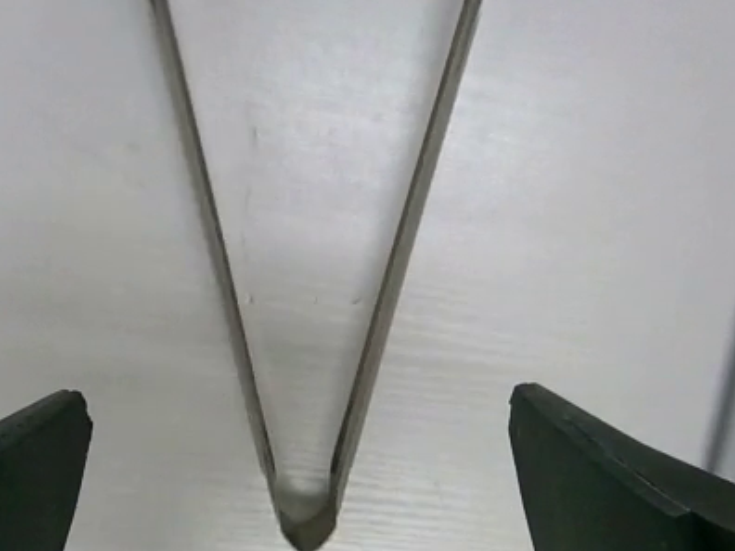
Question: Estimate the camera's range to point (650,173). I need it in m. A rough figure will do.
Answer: approx. 0.26 m

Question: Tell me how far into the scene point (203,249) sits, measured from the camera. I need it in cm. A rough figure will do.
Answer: approx. 25 cm

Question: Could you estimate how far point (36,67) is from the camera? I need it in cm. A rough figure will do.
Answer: approx. 24 cm

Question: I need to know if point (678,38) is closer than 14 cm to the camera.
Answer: no

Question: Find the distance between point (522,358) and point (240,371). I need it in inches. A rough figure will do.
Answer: approx. 4 in

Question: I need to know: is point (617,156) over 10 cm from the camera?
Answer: yes

